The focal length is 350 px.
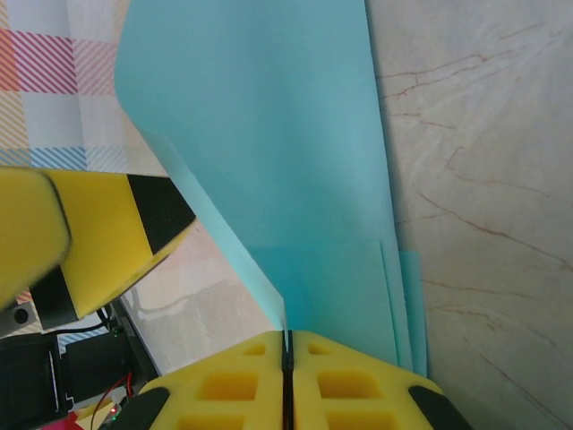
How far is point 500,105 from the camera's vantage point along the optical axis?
0.059 m

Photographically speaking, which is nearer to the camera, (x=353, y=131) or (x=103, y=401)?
(x=353, y=131)

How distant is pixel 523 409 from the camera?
0.205ft

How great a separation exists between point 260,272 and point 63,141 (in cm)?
62.3

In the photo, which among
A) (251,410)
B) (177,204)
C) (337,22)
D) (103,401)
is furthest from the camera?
(103,401)

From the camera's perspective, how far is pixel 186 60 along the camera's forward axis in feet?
0.316

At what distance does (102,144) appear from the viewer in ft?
1.352

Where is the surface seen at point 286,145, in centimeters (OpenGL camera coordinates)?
(0.1, 1.9, -9.3)

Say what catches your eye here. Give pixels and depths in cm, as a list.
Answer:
- teal paper [269, 134]: 9.4 cm

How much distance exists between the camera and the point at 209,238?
173 millimetres

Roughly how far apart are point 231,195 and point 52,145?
24.24 inches

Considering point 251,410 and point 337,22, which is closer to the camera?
point 251,410

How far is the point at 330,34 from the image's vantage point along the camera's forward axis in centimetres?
8.3

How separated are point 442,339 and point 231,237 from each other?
0.192 ft

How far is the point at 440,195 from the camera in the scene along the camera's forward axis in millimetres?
70

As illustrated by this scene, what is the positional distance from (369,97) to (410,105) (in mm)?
11

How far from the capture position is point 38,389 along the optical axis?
0.328m

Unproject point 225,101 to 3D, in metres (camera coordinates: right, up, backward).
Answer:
(-0.015, 0.031, -0.095)
